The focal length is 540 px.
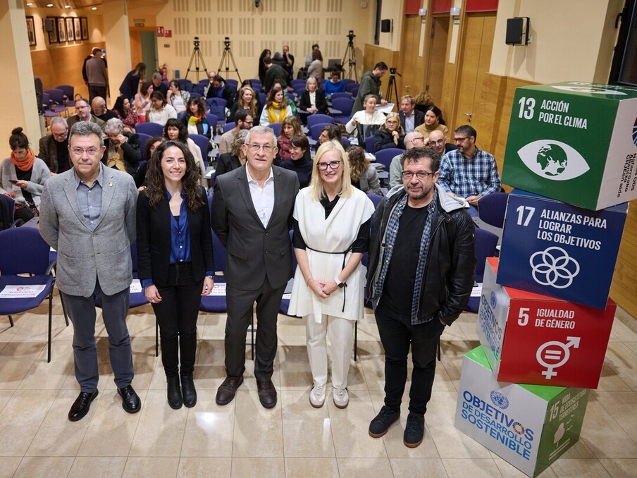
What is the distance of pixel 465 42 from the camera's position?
9.16 metres

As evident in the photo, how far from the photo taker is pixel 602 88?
299 cm

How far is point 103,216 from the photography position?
317cm

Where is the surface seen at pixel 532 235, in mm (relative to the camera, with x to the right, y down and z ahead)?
(1177, -21, 3004)

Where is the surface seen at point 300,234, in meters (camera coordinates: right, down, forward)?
(-0.11, -0.03, 3.39)

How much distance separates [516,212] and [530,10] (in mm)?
4842

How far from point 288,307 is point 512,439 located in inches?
65.6

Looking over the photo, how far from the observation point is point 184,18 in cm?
1702

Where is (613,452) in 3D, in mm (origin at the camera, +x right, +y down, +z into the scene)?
(1849, 1338, 3435)

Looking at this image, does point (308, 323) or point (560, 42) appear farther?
point (560, 42)

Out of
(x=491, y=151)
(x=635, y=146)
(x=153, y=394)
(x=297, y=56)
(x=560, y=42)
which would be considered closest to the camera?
(x=635, y=146)

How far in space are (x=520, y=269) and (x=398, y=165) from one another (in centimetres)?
260

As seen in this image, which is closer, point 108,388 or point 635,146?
point 635,146

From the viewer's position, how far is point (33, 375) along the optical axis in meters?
3.95

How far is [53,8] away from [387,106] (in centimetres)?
1218

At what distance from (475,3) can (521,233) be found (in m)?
6.85

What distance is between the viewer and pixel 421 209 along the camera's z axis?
3063 millimetres

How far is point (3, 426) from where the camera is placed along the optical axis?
3430mm

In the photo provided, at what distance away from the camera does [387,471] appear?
321 centimetres

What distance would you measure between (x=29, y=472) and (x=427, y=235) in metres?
2.65

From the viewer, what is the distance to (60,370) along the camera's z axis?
13.2ft

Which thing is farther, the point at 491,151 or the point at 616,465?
the point at 491,151

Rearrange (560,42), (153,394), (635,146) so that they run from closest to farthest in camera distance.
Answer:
(635,146) → (153,394) → (560,42)
